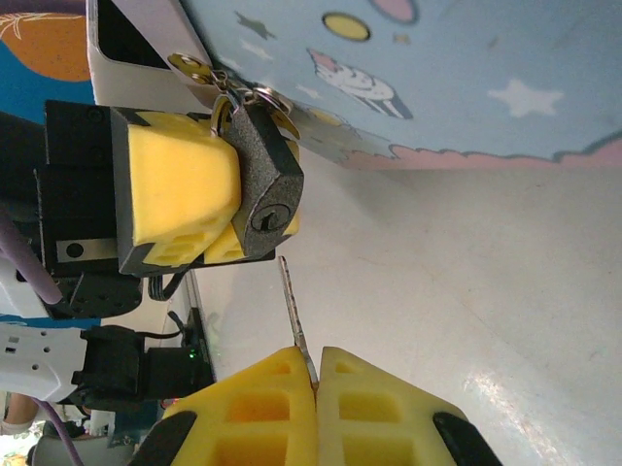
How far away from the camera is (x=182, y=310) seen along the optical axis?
0.642 meters

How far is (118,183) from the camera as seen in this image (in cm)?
12.8

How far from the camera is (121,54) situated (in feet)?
0.506

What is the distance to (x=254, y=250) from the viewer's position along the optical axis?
0.390 ft

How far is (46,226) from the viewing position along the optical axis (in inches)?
5.83

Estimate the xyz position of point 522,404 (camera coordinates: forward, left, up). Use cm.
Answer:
(12.4, -7.0, -5.6)

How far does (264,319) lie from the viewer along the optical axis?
0.331 metres

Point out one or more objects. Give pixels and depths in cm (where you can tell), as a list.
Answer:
- thin silvery key [294,311]
- dark padlock [264,184]: 9.5 cm

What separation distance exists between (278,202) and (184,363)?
42.3cm

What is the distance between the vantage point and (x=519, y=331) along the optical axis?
128mm

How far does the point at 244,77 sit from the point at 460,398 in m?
0.136

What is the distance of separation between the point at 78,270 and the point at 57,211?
0.089 ft

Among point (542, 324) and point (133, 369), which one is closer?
point (542, 324)

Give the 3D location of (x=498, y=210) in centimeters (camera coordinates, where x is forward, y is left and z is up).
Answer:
(14.2, -7.0, 0.9)

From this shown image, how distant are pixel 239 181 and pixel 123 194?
43mm

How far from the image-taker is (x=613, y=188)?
0.109m

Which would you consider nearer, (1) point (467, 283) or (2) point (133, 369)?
(1) point (467, 283)

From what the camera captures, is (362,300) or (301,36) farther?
(362,300)
